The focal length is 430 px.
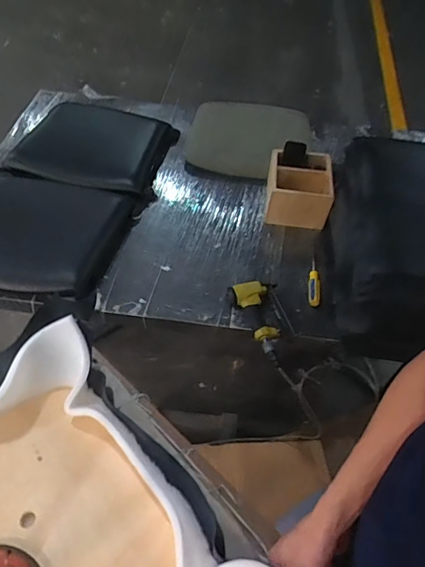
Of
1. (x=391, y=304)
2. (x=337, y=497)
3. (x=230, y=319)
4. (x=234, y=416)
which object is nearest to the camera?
(x=337, y=497)

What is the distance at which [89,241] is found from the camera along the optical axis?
4.298 feet

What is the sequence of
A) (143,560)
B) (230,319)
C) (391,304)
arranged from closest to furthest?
(143,560)
(391,304)
(230,319)

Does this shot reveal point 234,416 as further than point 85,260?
Yes

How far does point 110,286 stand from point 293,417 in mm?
921

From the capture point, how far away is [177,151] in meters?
1.734

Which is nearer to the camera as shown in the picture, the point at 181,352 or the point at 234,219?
the point at 234,219

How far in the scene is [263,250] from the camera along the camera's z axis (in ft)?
4.388

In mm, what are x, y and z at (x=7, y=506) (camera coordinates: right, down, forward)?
(-265, 288, 558)

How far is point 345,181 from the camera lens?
1.298 meters

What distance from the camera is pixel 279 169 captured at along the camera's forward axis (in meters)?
1.406

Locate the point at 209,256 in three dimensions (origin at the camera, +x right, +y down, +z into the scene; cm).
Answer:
(-0.8, -8.3, 132.3)

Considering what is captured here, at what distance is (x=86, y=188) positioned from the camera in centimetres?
142.8

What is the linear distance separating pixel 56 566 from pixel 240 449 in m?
0.997

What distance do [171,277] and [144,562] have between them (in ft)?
2.694

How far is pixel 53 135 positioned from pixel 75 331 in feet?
4.415

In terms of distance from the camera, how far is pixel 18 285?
1.200 meters

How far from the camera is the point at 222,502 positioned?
0.611m

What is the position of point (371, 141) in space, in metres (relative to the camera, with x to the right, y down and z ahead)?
(0.490, -0.435, 1.329)

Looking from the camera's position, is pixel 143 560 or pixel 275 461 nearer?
pixel 143 560

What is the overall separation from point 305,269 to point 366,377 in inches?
34.68

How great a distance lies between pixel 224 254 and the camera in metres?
1.325

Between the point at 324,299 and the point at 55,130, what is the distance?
4.095 feet
